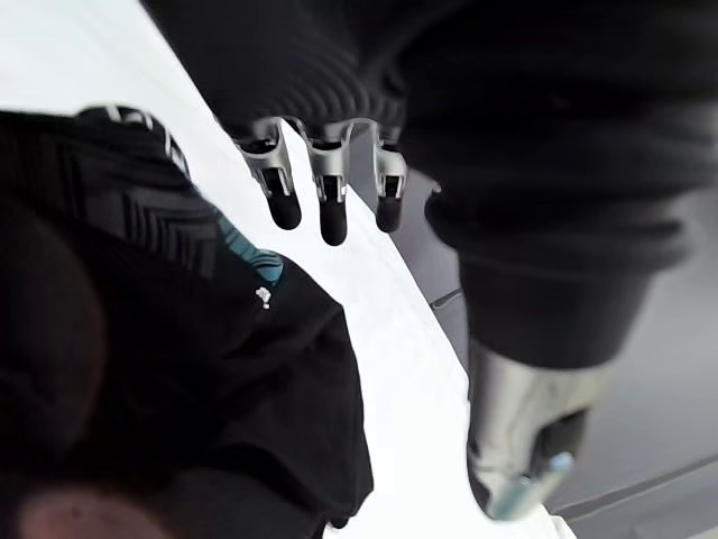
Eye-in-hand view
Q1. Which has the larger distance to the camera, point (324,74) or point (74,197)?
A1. point (74,197)

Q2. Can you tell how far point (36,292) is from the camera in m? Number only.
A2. 0.086

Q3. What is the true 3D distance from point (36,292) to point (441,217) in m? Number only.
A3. 0.102

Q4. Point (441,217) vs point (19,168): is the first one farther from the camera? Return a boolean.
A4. False

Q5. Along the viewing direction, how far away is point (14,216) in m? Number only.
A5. 0.089

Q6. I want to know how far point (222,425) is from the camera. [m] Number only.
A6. 0.103

